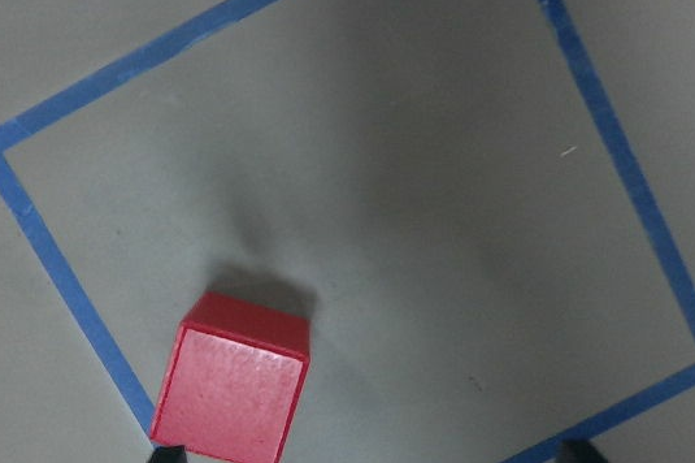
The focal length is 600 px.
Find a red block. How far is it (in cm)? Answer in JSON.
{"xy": [237, 367], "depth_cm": 22.0}
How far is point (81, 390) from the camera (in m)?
0.272
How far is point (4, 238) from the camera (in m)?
0.260
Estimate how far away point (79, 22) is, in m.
0.248
